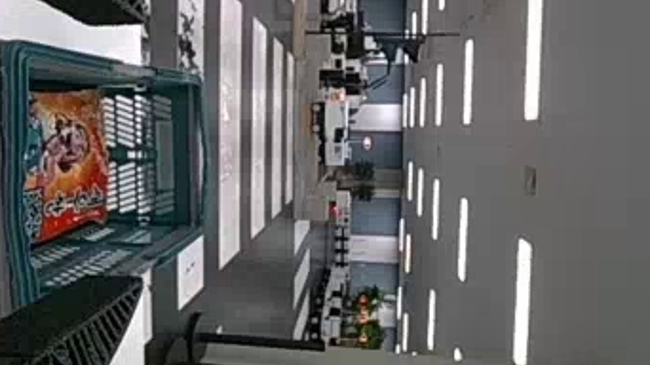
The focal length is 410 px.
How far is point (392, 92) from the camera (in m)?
14.30
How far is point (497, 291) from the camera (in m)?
4.74
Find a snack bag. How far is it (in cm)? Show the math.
Position in the image: (65, 141)
Edges: (65, 92), (65, 230)
Apparent span = 230 - 92 = 138 px
True span ≈ 15.3 cm
Distance from the camera = focal length × true span / apparent span = 410 × 15.3 / 138 = 45.5 cm
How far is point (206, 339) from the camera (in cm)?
278.5
